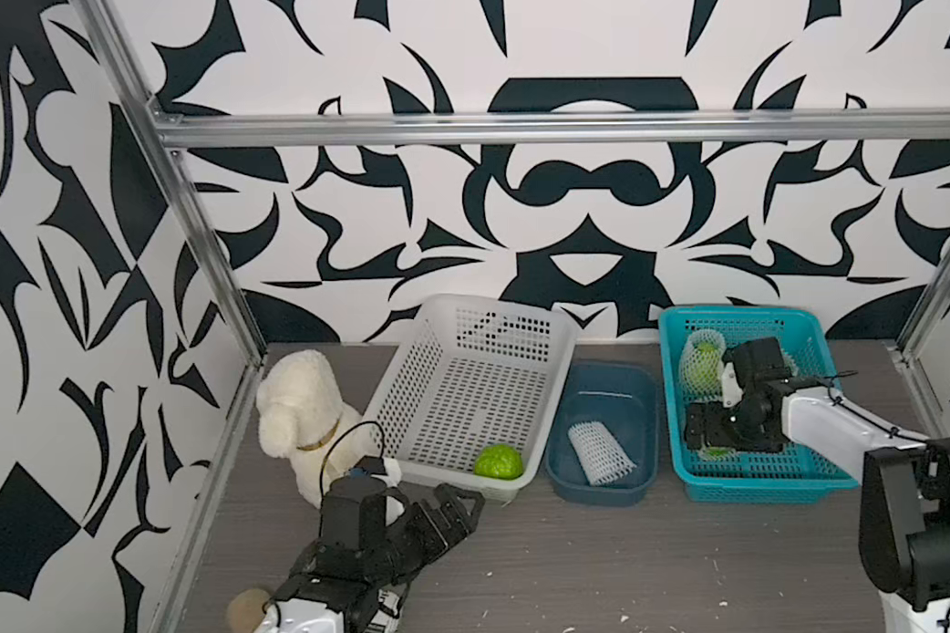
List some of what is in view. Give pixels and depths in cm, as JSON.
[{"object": "dark blue plastic tub", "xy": [625, 397], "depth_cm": 115.3}]
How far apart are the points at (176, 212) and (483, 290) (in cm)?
47.3
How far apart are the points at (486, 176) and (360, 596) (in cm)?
65.2
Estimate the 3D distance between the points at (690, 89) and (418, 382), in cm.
59.0
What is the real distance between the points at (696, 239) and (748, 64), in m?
0.273
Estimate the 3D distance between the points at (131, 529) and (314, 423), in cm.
29.4
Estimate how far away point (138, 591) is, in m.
0.947
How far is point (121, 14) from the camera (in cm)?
84.5
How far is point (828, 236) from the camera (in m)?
1.115
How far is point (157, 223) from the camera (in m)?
0.993
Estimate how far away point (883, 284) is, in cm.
116.9
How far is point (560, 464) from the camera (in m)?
1.057
